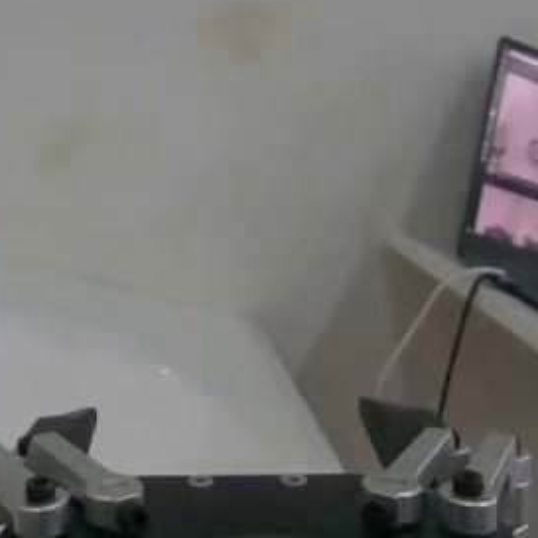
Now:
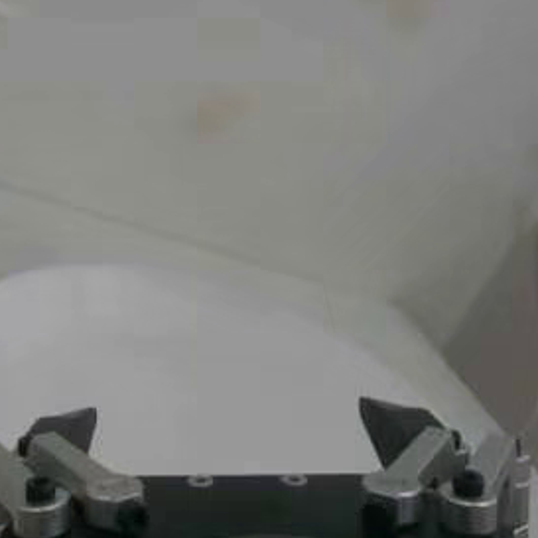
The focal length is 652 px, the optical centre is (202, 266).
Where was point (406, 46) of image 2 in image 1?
[252, 76]
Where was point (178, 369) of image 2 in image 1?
[0, 408]
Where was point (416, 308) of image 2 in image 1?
[276, 323]
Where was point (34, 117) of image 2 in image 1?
out of view
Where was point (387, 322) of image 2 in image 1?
[241, 340]
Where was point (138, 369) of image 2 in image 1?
out of view
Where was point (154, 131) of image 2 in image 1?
[9, 161]
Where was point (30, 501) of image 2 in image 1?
on the gripper
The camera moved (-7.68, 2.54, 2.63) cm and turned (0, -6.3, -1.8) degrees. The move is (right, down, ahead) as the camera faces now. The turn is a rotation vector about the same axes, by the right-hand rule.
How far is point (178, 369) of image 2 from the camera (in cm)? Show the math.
Match in image 1: (0, 408)
Lens distortion: small
With the camera's turn undone = (0, 408) rotated by (0, 6.3, 1.8) degrees = (72, 399)
Shift in x = 72 - 178 = -106 px
Pixels from centre = 72 - 202 = -130 px
Depth = (focal length × move right - pixels from centre × move ahead) / shift = (652 × (-7.68) - (-130) × 2.63) / (-106) = (-5007.36 - (-341.9)) / (-106) = -4665.46 / (-106) = 44.0 cm
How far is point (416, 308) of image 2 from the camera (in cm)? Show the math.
Match in image 1: (276, 323)
Lens distortion: small
With the camera's turn undone = (276, 323) rotated by (0, 6.3, 1.8) degrees = (348, 328)
Shift in x = 348 - 416 = -68 px
Pixels from centre = 348 - 202 = 146 px
Depth = (focal length × move right - pixels from centre × move ahead) / shift = (652 × (-7.68) - 146 × 2.63) / (-68) = (-5007.36 - 383.98) / (-68) = -5391.34 / (-68) = 79.3 cm
